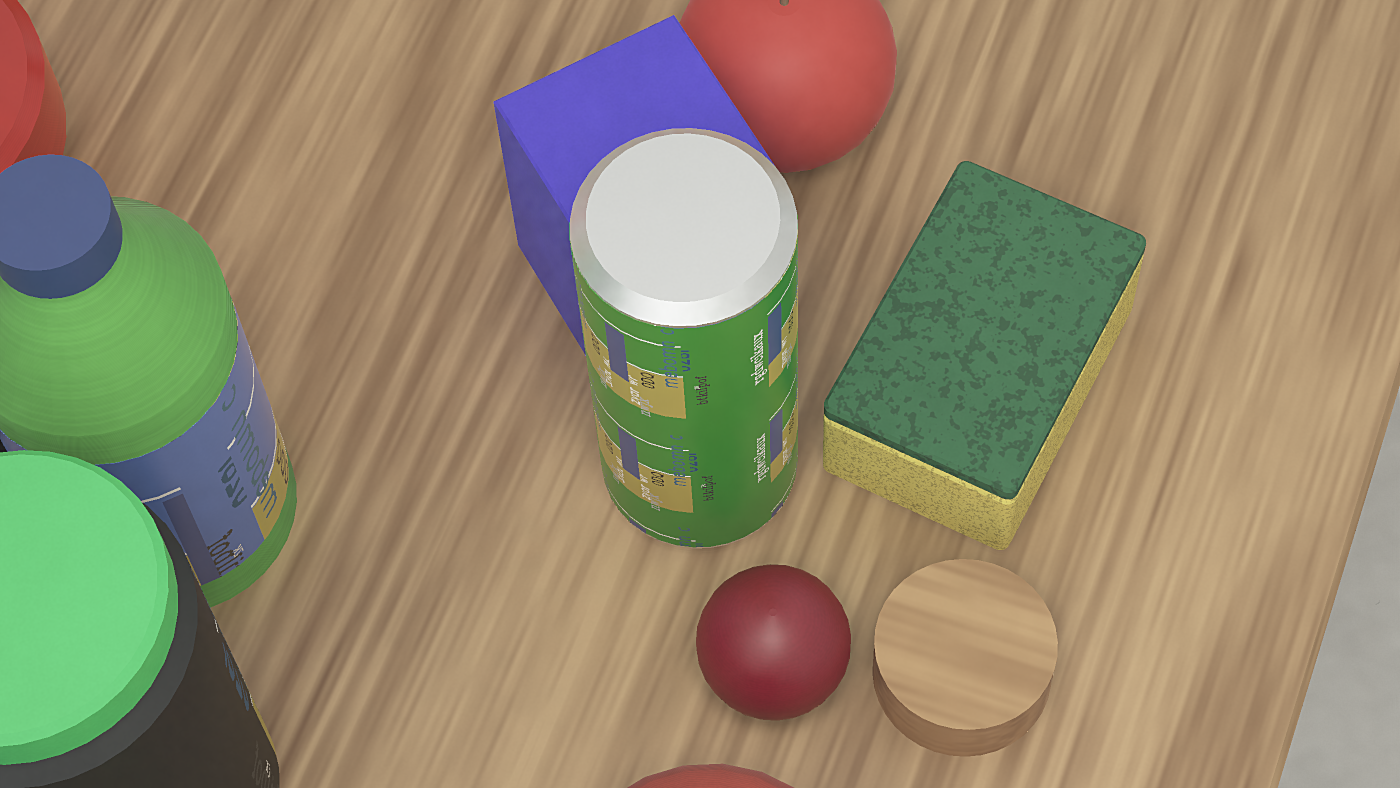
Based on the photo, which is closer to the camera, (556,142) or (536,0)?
(556,142)

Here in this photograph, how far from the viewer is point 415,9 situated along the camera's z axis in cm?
85.8

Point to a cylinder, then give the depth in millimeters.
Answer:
(964, 657), 739 millimeters

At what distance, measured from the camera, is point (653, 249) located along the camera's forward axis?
0.664 m

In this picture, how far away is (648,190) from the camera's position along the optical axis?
67.1 cm

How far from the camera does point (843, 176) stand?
0.827 m

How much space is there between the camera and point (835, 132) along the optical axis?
79.3 centimetres

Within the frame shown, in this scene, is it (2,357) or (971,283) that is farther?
(971,283)

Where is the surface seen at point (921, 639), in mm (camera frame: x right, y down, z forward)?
(57, 63, 741)

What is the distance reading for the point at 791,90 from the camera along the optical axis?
0.783m

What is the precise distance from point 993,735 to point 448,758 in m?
0.141

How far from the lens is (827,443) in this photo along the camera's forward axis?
768 mm

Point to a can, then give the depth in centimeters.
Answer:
[690, 332], 66.2 centimeters

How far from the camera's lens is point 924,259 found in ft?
2.525

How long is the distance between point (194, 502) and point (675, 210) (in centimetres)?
14.8

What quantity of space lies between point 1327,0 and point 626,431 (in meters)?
0.270

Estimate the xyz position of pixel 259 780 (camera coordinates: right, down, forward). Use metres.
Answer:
(-0.109, 0.096, 0.717)

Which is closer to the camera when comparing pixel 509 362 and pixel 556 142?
pixel 556 142
